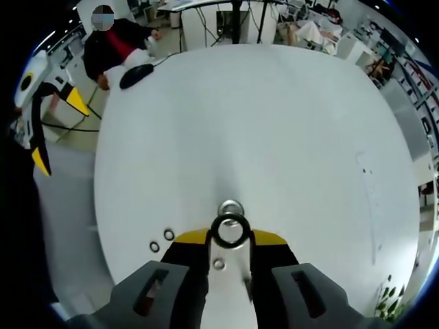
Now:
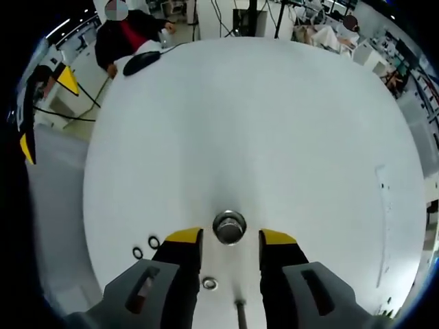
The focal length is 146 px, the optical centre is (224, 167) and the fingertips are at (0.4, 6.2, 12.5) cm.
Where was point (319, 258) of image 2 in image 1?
[310, 253]
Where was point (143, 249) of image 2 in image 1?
[160, 243]
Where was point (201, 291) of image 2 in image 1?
[212, 274]
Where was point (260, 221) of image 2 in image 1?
[256, 214]
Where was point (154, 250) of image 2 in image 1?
[168, 245]
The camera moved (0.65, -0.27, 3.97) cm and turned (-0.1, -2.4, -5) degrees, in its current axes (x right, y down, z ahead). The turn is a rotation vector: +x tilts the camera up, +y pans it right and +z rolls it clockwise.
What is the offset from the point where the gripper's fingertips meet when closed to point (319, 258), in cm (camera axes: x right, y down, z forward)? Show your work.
Match in image 1: (310, 253)
Lens distortion: too large to triangulate
Estimated depth: about 13.5 cm
Right of the camera: about 12.7 cm
Down from the camera: about 12.2 cm
From the fingertips = (right, down, depth) - fingertips = (12.7, 12.2, 13.5) - (0.4, 6.2, 12.5) = (12.3, 6.0, 1.0) cm
Is that point where the fingertips would close? no
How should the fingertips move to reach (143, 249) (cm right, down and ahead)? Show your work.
Match in image 1: (160, 243)
Lens distortion: too large to triangulate
Estimated depth: about 14.9 cm
Right of the camera: about -10.7 cm
Down from the camera: about 10.9 cm
From the fingertips = (right, down, depth) - fingertips = (-10.7, 10.9, 14.9) - (0.4, 6.2, 12.5) = (-11.1, 4.7, 2.4) cm
Is that point where the fingertips would close? no
